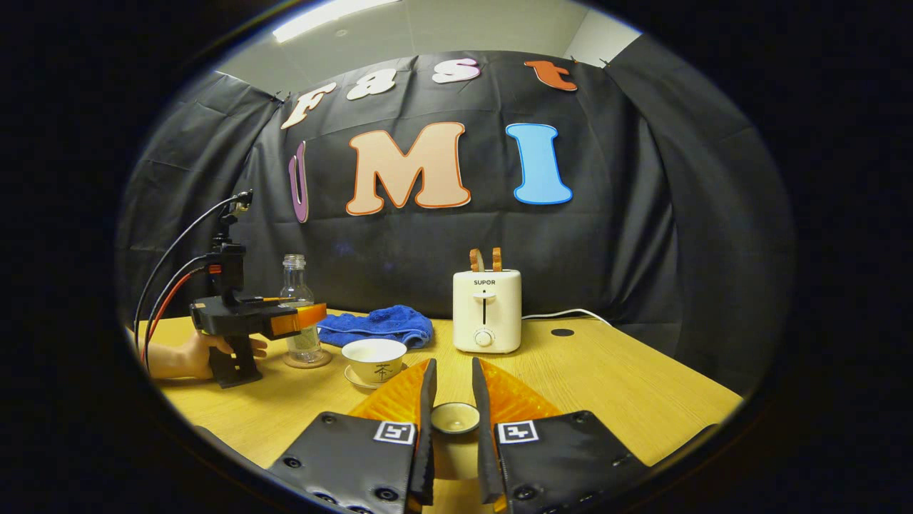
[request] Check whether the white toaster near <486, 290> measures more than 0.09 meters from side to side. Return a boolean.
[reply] true
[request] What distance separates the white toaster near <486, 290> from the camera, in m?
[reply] 0.384 meters
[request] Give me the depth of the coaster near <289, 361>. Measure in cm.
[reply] 28.4 centimeters
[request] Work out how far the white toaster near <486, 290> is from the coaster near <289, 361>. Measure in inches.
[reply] 15.4 inches
